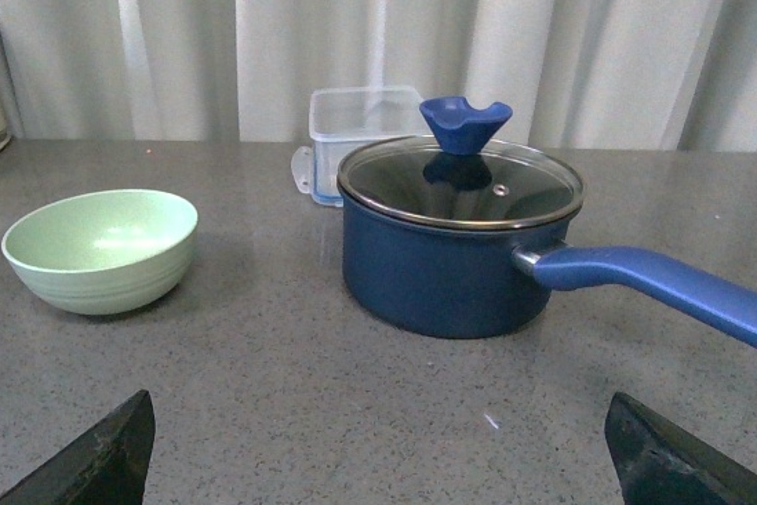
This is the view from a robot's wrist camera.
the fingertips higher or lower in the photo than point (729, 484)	higher
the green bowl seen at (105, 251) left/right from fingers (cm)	19.0 to the left
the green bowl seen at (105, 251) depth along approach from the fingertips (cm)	32.7
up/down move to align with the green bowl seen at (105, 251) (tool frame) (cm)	13.5 down
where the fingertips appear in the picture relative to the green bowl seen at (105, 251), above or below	below
